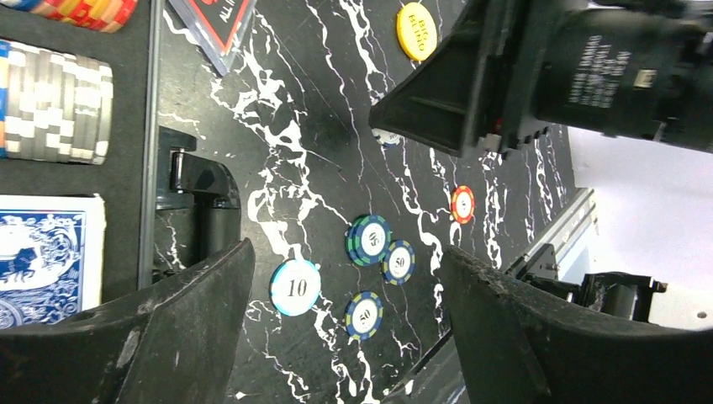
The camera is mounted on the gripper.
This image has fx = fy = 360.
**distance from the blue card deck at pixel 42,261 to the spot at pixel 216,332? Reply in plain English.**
The segment joining the blue card deck at pixel 42,261 and the spot at pixel 216,332 has a length of 7.1 centimetres.

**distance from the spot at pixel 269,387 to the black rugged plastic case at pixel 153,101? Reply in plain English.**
The segment joining the spot at pixel 269,387 and the black rugged plastic case at pixel 153,101 has a length of 19.6 centimetres.

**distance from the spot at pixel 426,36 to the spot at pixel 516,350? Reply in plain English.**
The segment joining the spot at pixel 426,36 and the spot at pixel 516,350 has a length of 32.1 centimetres.

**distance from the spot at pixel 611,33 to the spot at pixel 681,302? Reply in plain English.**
The segment joining the spot at pixel 611,33 and the spot at pixel 681,302 has a length of 31.4 centimetres.

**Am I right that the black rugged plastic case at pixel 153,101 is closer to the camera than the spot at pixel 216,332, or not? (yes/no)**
no

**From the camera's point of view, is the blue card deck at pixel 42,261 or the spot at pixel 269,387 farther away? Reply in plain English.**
Of the two, the spot at pixel 269,387 and the blue card deck at pixel 42,261, the farther is the spot at pixel 269,387.

